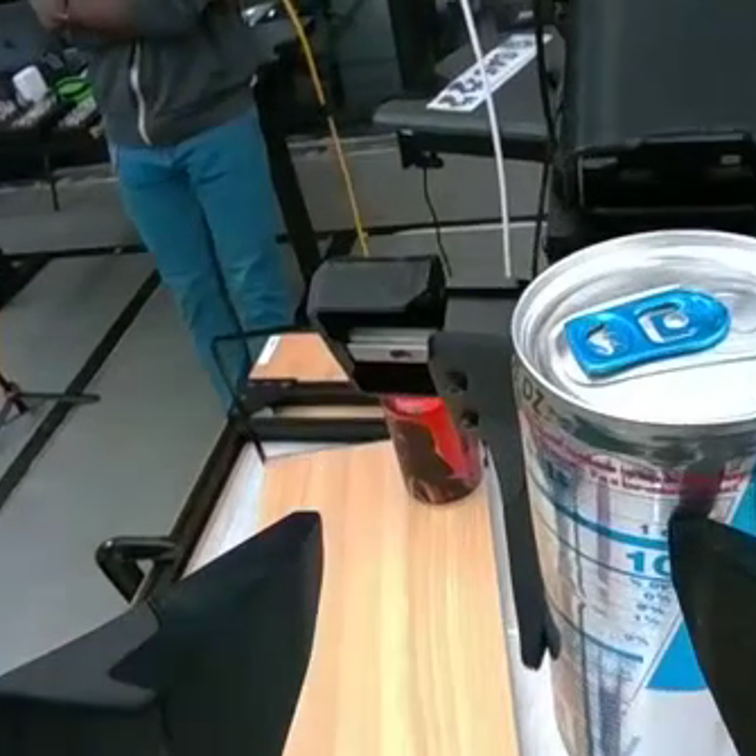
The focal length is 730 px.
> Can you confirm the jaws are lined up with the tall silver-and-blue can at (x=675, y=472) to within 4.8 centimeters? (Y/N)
Y
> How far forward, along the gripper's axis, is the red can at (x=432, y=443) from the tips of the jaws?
39.7 centimeters
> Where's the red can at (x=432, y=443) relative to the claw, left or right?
left
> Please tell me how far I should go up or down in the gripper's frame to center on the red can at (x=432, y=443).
down by 14.5 centimeters
